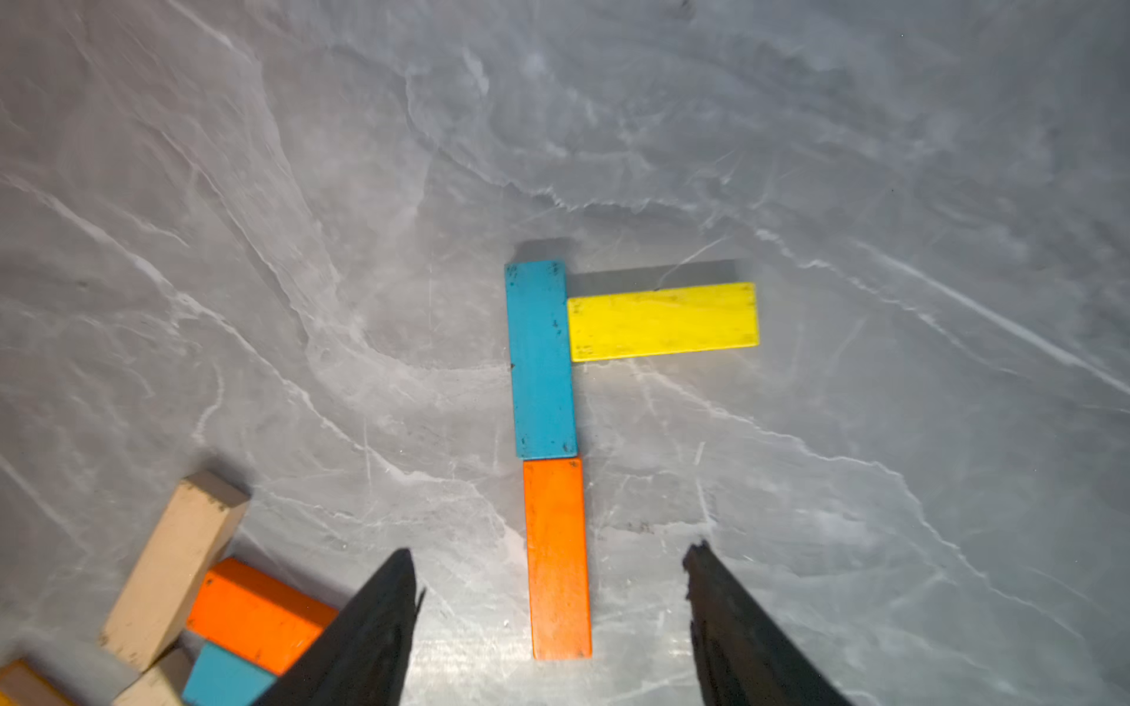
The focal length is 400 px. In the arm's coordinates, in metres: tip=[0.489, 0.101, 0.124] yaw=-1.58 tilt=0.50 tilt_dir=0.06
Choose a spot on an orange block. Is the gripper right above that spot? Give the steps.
Orange block: at (555, 483)
Where the gripper would land: (562, 463)
Gap right in the picture ≈ -0.004 m
Gap up in the picture ≈ -0.010 m
Picture right, in the arm's axes = (cos(yaw), sin(yaw)) = (cos(-1.58), sin(-1.58)) = (-0.009, -1.000)
Picture up, in the arm's axes = (-sin(yaw), cos(yaw)) = (1.000, -0.009)
Move = gap right * picture right + gap up * picture up = -0.004 * (-0.009, -1.000) + (-0.010) * (1.000, -0.009) = (-0.010, 0.004) m
Target = tip + move = (0.489, 0.101) + (-0.010, 0.004) = (0.479, 0.105) m
Distance to move = sqrt((-0.010)^2 + 0.004^2) = 0.011 m
Lined up (within 0.02 m)? 0.011 < 0.02, so yes
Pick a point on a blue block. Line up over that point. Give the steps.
Blue block: at (539, 361)
Where the gripper would land: (562, 463)
Gap right in the picture ≈ -0.012 m
Gap up in the picture ≈ 0.046 m
Picture right, in the arm's axes = (cos(yaw), sin(yaw)) = (cos(-1.58), sin(-1.58)) = (-0.009, -1.000)
Picture up, in the arm's axes = (-sin(yaw), cos(yaw)) = (1.000, -0.009)
Move = gap right * picture right + gap up * picture up = -0.012 * (-0.009, -1.000) + 0.046 * (1.000, -0.009) = (0.046, 0.012) m
Target = tip + move = (0.489, 0.101) + (0.046, 0.012) = (0.535, 0.113) m
Distance to move = sqrt(0.046^2 + 0.012^2) = 0.048 m
Lined up to begin with (within 0.02 m)? 0.048 >= 0.02, so no
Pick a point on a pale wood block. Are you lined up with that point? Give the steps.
Pale wood block: at (206, 508)
Where the gripper would land: (562, 463)
Gap right in the picture ≈ -0.179 m
Gap up in the picture ≈ -0.025 m
Picture right, in the arm's axes = (cos(yaw), sin(yaw)) = (cos(-1.58), sin(-1.58)) = (-0.009, -1.000)
Picture up, in the arm's axes = (-sin(yaw), cos(yaw)) = (1.000, -0.009)
Move = gap right * picture right + gap up * picture up = -0.179 * (-0.009, -1.000) + (-0.025) * (1.000, -0.009) = (-0.023, 0.179) m
Target = tip + move = (0.489, 0.101) + (-0.023, 0.179) = (0.466, 0.280) m
Distance to move = sqrt((-0.023)^2 + 0.179^2) = 0.180 m
Lined up (within 0.02 m)? 0.180 >= 0.02, so no
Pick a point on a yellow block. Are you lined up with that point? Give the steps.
Yellow block: at (684, 319)
Where the gripper would land: (562, 463)
Gap right in the picture ≈ 0.058 m
Gap up in the picture ≈ 0.066 m
Picture right, in the arm's axes = (cos(yaw), sin(yaw)) = (cos(-1.58), sin(-1.58)) = (-0.009, -1.000)
Picture up, in the arm's axes = (-sin(yaw), cos(yaw)) = (1.000, -0.009)
Move = gap right * picture right + gap up * picture up = 0.058 * (-0.009, -1.000) + 0.066 * (1.000, -0.009) = (0.065, -0.059) m
Target = tip + move = (0.489, 0.101) + (0.065, -0.059) = (0.554, 0.042) m
Distance to move = sqrt(0.065^2 + (-0.059)^2) = 0.088 m
Lined up (within 0.02 m)? 0.088 >= 0.02, so no
